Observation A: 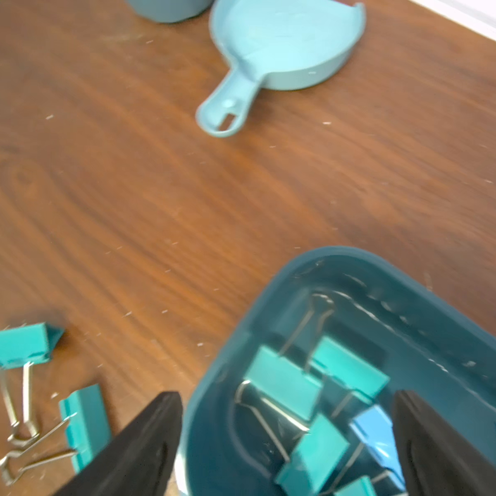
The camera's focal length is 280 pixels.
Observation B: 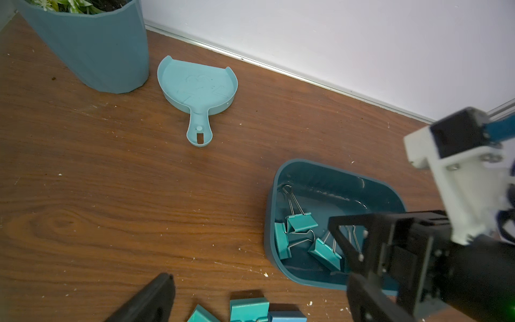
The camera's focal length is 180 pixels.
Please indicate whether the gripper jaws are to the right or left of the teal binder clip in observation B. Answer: left
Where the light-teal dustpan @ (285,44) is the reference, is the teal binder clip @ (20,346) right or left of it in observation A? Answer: left
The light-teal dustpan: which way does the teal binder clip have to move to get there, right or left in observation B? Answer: left
